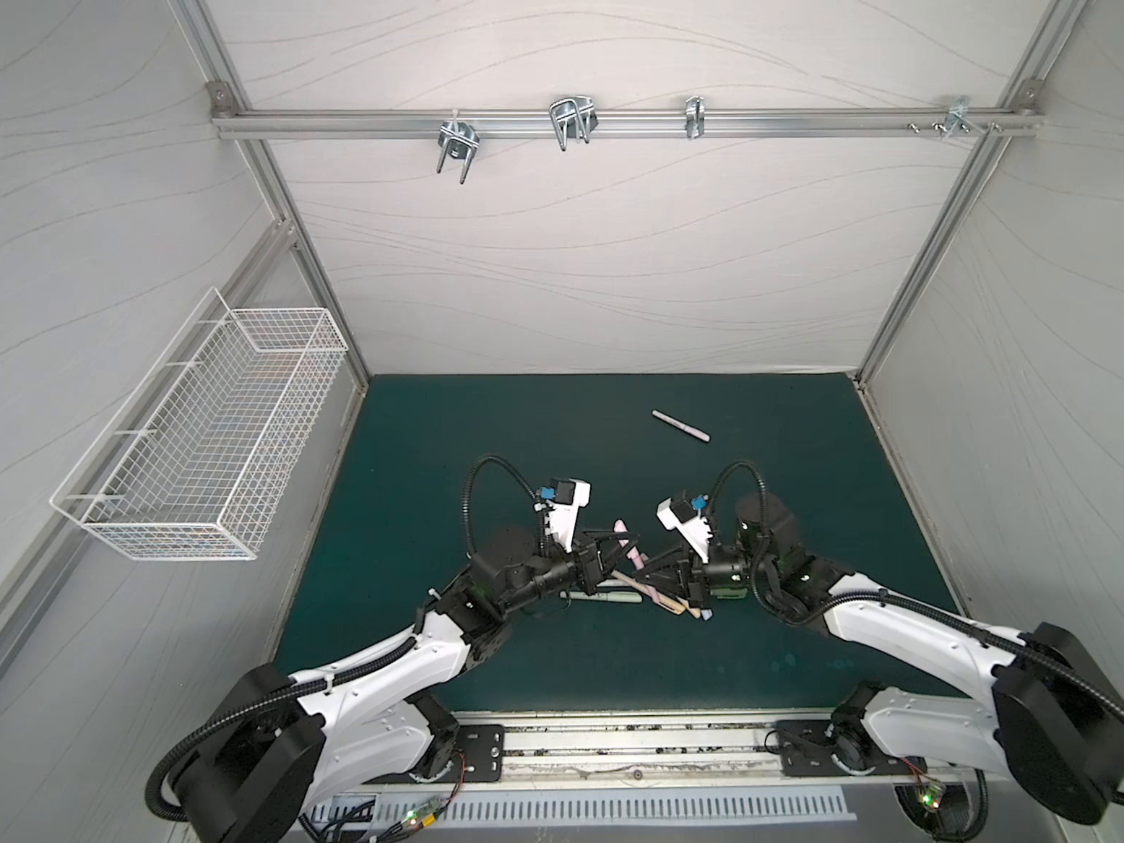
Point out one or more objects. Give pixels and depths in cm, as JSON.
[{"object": "pale pink white pen", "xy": [682, 425], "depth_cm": 115.0}, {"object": "white slotted cable duct", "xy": [677, 805], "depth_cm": 71.9}, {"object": "white wire basket", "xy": [206, 439], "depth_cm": 71.3}, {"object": "aluminium base rail", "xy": [563, 754], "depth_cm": 76.3}]
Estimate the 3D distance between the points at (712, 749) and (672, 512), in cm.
36.9
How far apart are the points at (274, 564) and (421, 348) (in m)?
0.530
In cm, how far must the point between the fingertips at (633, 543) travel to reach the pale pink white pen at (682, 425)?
46.1
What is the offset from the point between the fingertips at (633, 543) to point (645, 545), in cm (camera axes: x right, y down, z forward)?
1.6, 0.1, -0.6
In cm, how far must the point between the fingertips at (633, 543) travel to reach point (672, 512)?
8.3
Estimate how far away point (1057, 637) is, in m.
0.454
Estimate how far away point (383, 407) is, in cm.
119.9
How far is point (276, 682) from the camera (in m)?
0.445
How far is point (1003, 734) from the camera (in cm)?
45.1
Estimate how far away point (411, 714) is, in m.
0.638
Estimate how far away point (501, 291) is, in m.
1.094
